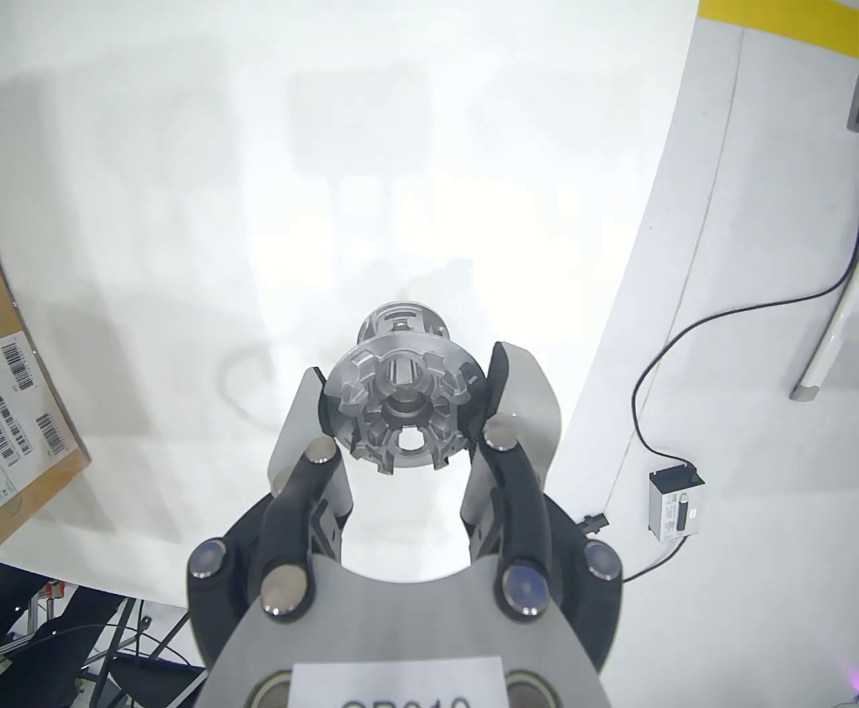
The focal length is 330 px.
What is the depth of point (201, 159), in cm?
16.3
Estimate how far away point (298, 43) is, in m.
0.14
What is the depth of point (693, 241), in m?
0.72
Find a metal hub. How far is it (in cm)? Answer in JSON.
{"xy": [398, 391], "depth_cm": 11.0}
